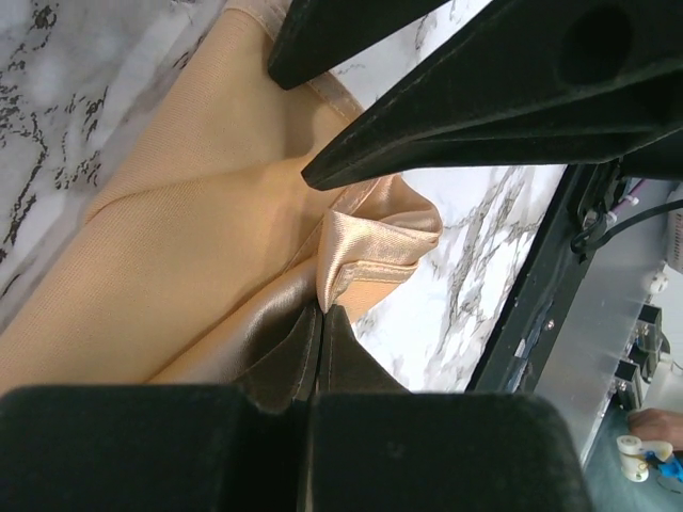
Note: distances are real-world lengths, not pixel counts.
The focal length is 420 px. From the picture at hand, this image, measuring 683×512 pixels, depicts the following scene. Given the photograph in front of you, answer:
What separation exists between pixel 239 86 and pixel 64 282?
6.8 centimetres

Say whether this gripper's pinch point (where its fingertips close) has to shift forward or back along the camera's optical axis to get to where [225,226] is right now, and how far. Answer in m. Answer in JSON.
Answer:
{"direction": "back", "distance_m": 0.024}

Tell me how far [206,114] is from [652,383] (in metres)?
1.067

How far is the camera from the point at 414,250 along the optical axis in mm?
159

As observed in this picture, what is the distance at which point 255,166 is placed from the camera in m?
0.126

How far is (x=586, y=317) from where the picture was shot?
0.475 metres

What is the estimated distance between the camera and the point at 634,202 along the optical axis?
474mm

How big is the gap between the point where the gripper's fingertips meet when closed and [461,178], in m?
0.120

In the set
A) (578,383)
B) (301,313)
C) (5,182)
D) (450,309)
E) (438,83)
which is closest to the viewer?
(438,83)

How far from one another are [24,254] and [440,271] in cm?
18.7

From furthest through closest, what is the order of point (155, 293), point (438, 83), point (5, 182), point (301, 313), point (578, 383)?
point (578, 383) > point (301, 313) > point (155, 293) > point (5, 182) > point (438, 83)

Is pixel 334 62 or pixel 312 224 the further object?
pixel 312 224

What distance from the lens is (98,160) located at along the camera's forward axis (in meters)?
0.104

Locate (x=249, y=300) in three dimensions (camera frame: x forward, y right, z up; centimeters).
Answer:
(13.7, -3.1, -1.3)

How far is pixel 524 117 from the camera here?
82mm

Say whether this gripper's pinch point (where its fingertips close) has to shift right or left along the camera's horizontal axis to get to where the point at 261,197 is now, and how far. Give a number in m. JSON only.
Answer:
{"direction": "left", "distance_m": 0.020}

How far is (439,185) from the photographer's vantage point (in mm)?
211

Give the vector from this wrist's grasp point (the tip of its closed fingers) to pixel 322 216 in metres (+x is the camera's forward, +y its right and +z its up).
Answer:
(0.001, -0.001, 0.035)

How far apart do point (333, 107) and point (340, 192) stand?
30 millimetres

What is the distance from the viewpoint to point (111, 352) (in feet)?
0.364

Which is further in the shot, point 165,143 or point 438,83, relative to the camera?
point 165,143

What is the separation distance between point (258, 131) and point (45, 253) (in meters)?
0.064

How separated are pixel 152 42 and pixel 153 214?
0.144 feet

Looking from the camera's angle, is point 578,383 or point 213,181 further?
point 578,383

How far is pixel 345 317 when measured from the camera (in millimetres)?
128

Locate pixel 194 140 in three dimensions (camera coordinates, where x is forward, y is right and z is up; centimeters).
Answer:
(11.1, -4.0, 3.2)

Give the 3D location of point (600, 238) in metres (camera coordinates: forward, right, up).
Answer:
(0.383, 0.237, 0.021)
